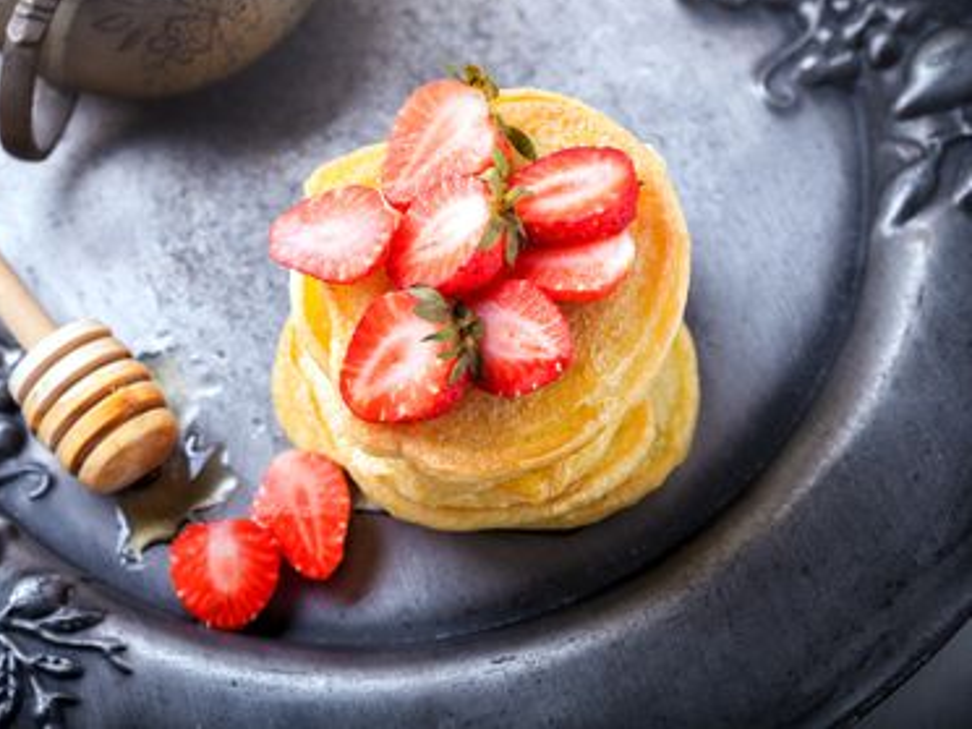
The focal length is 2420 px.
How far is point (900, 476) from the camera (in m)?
0.48
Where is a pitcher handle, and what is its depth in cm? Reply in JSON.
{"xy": [24, 64], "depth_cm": 48.7}
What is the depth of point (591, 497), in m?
0.48
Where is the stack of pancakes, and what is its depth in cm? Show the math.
Pixel: (539, 429)
Edge pixels: (299, 445), (685, 299)
Apparent size = √((685 − 299)² + (445 − 299)²) = 413 px
Real size ≈ 8.1 cm
Distance = focal length × real size / apparent size = 2420 × 8.1 / 413 = 47.5 cm
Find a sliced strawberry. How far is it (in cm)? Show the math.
Pixel: (398, 364)
Edge pixels: (380, 296), (414, 419)
Apparent size = √((414 − 380)² + (419 − 296)²) = 128 px
Real size ≈ 2.4 cm
Distance = focal length × real size / apparent size = 2420 × 2.4 / 128 = 45.4 cm
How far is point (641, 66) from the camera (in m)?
0.53
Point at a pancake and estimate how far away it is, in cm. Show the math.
Pixel: (570, 510)
Edge pixels: (283, 427), (685, 453)
Apparent size = √((685 − 283)² + (453 − 427)²) = 403 px
Real size ≈ 8.2 cm
Distance = focal length × real size / apparent size = 2420 × 8.2 / 403 = 49.2 cm
